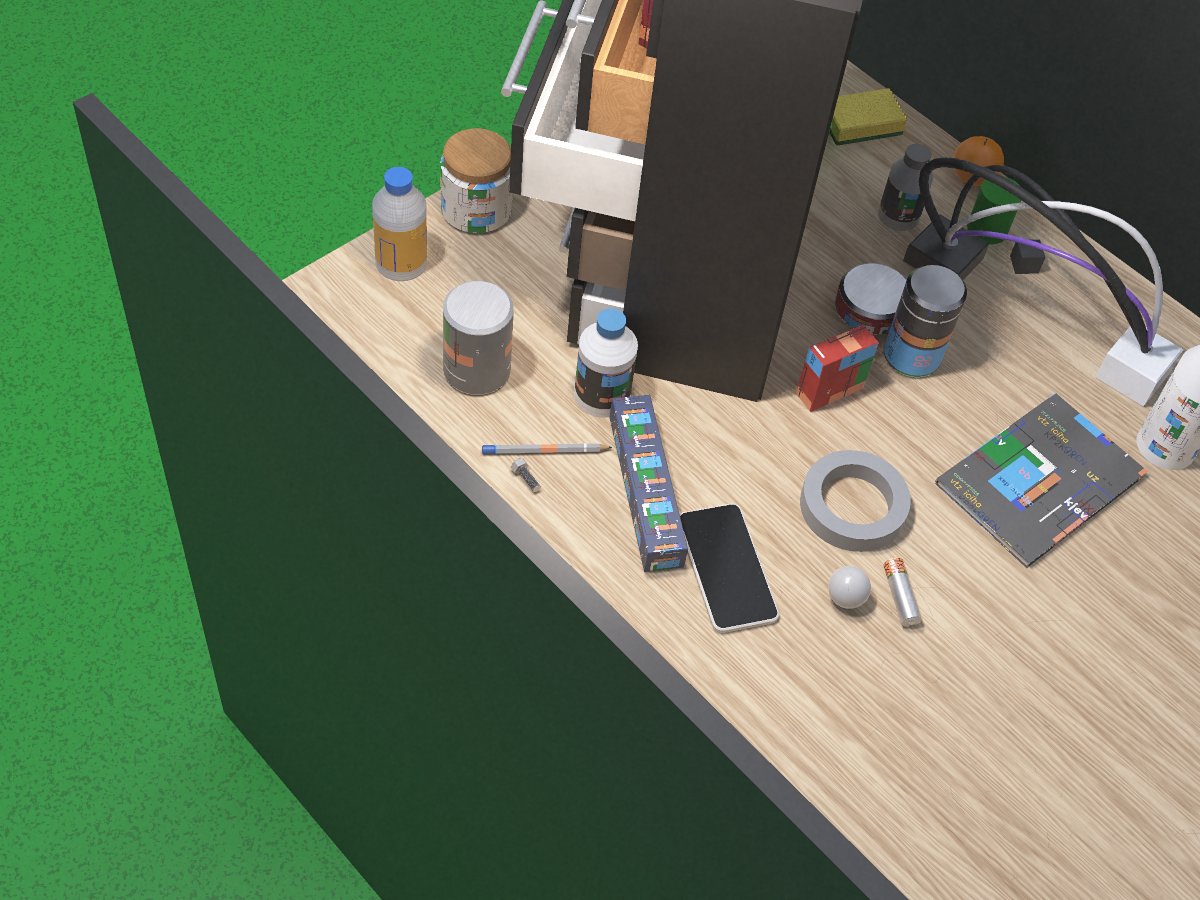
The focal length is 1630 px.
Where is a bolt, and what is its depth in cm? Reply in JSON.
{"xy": [525, 473], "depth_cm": 170.3}
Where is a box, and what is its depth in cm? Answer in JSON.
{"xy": [836, 367], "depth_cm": 174.5}
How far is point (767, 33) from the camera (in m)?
1.400
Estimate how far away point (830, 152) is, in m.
2.036
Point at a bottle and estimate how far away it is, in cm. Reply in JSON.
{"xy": [905, 190], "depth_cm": 191.3}
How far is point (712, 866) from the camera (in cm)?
128.0
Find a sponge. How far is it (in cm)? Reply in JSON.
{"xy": [867, 117], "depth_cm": 203.7}
